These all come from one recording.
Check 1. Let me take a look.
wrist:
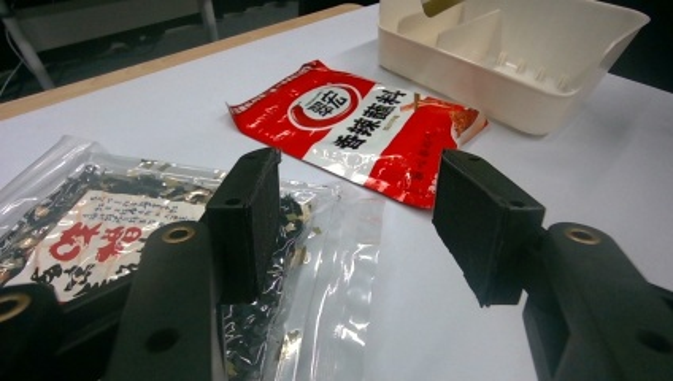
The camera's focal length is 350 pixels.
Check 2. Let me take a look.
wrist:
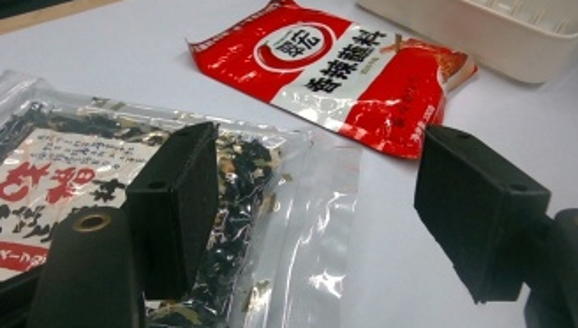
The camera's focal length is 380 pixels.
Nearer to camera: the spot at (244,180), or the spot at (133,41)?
In the depth comparison of the spot at (244,180) and the spot at (133,41), the closer one is the spot at (244,180).
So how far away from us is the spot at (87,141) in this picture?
Along the camera's viewing axis, the spot at (87,141) is 23.7 centimetres out.
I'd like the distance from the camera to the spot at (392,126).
The distance from the camera to the spot at (392,126) is 26.5 centimetres.
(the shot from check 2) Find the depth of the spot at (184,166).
The distance between the lens and the spot at (184,166) is 8.5 centimetres.
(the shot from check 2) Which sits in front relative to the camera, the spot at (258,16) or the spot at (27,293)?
Comparing how far the spot at (258,16) and the spot at (27,293) are from the camera, the nearer is the spot at (27,293).
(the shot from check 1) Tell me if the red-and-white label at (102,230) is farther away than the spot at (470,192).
yes
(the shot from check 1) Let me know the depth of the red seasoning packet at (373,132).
Seen from the camera, the red seasoning packet at (373,132) lies at a depth of 31.0 centimetres.
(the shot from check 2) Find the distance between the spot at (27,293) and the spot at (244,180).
The distance separating the spot at (27,293) and the spot at (244,180) is roughly 15.7 centimetres.
